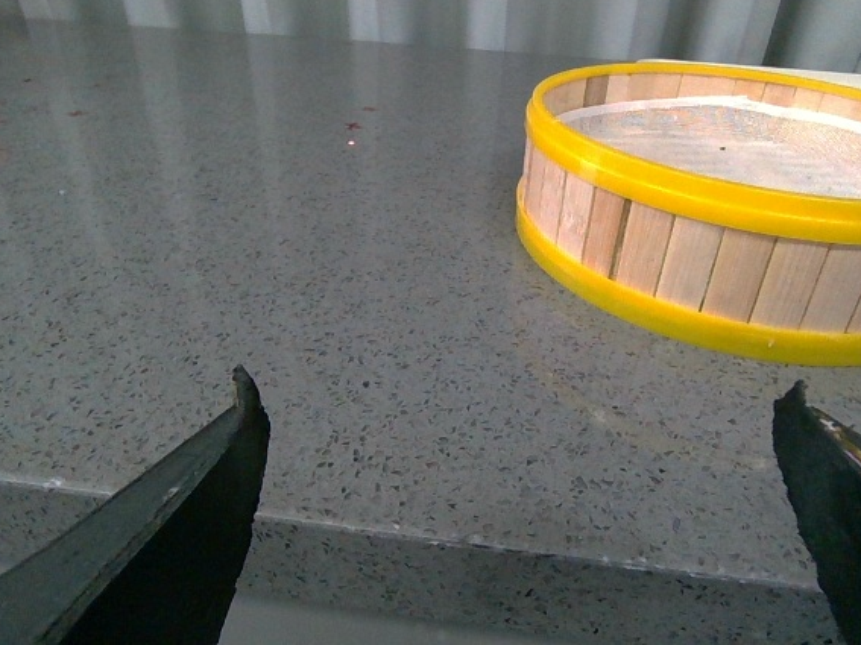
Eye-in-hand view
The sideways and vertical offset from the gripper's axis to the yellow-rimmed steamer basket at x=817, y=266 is 12 cm to the right and 3 cm down.
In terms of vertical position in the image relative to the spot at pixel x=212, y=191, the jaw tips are further down.
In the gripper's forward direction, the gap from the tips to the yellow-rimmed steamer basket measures 11 cm.
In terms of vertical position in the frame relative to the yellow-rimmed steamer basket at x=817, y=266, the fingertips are further down.
